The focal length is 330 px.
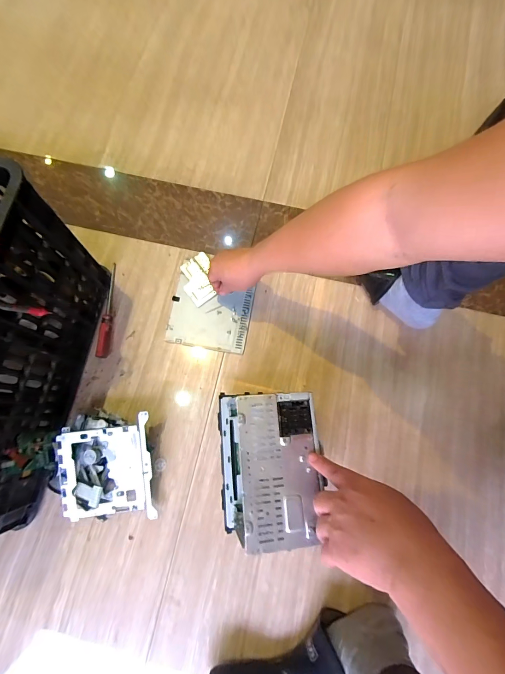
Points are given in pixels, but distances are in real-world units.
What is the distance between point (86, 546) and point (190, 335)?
41.0 centimetres

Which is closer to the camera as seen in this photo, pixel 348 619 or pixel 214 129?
pixel 348 619

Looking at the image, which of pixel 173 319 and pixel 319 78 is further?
pixel 319 78

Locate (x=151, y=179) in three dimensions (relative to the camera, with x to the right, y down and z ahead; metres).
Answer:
(-0.226, -0.352, 0.727)

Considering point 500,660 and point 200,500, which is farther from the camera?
point 200,500

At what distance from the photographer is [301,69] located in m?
0.803

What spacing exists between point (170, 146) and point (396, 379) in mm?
710

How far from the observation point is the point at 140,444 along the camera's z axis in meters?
0.534

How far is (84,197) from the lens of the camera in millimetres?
719

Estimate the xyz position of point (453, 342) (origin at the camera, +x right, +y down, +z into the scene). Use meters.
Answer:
(0.392, 0.010, 0.636)

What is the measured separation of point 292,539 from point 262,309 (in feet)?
1.317

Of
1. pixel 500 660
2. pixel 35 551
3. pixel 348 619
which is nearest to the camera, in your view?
pixel 500 660

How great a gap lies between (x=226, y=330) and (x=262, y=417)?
27.1 centimetres

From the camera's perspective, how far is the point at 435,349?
24.94 inches

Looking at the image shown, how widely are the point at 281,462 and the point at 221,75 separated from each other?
2.964 ft

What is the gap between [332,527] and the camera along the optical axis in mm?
319

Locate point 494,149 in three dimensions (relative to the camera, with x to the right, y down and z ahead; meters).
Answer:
(0.160, -0.124, 0.215)

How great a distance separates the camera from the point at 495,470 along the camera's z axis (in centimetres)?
57.8

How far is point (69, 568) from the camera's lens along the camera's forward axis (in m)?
0.566

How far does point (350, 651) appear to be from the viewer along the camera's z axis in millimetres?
438

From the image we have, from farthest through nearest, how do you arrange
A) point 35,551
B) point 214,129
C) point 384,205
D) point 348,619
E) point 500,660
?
point 214,129 > point 35,551 > point 348,619 > point 384,205 > point 500,660

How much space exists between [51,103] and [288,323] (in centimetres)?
74.1

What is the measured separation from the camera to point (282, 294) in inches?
25.95
